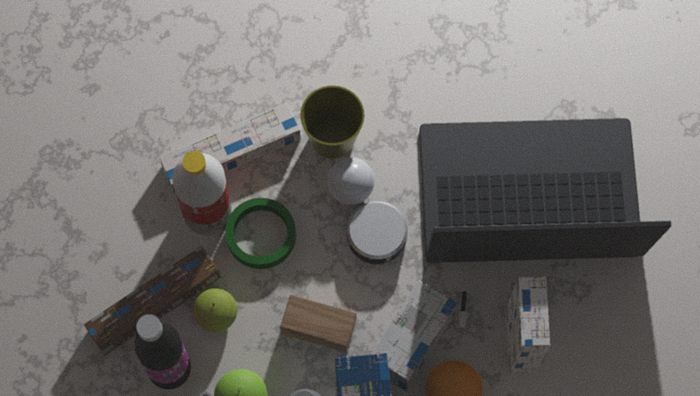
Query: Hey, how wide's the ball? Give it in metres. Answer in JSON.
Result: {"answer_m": 0.06}
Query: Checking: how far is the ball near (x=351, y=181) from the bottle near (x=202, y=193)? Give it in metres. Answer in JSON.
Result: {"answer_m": 0.22}
